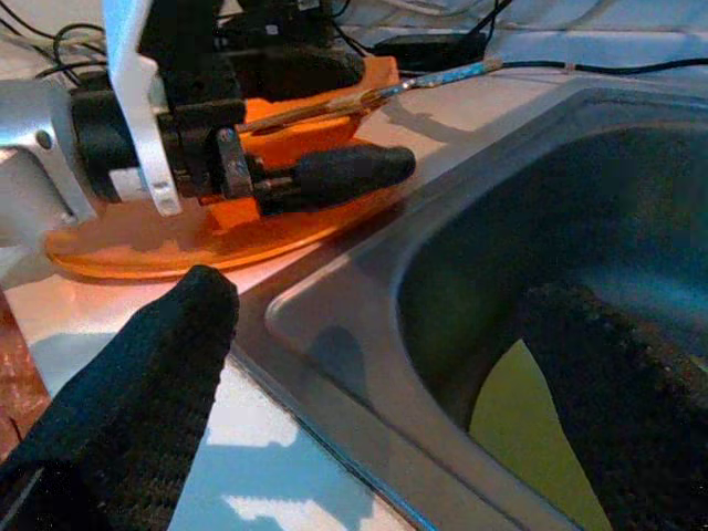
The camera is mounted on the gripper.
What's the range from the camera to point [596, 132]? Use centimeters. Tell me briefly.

The depth of point [596, 132] is 35.9 centimeters.

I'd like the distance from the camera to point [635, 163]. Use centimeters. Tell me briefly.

Along the camera's viewing axis, point [635, 163] is 36.5 centimeters out.

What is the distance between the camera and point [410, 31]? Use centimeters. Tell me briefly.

The photo places point [410, 31] at a depth of 60.2 centimeters.

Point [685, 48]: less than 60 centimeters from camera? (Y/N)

Y

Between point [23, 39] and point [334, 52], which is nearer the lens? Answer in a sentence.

Between point [334, 52] and point [23, 39], the one more in the foreground is point [334, 52].

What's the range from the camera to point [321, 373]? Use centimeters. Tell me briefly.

Point [321, 373] is at a depth of 18.5 centimeters.

